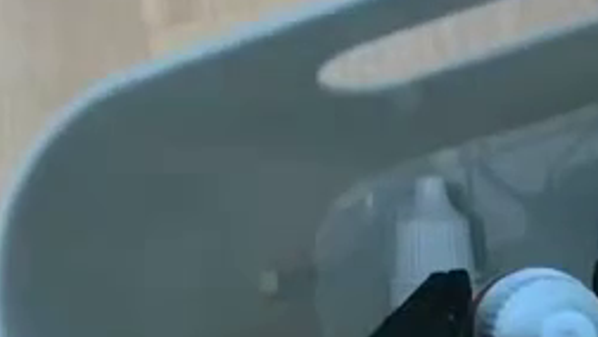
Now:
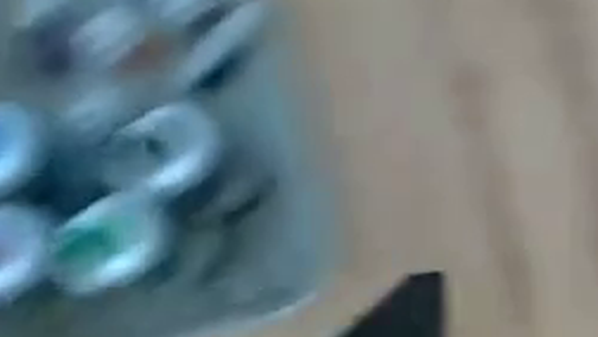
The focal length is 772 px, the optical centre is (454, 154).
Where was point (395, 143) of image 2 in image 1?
out of view
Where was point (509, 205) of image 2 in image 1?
out of view
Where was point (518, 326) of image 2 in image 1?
out of view
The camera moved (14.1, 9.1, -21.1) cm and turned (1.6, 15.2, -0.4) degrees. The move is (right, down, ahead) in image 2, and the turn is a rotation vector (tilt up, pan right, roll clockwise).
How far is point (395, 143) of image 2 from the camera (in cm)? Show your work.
In image 1: out of view, so can't triangulate
Depth ~ 36.3 cm
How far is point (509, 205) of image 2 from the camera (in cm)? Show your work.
In image 1: out of view, so can't triangulate
Depth ~ 36.2 cm
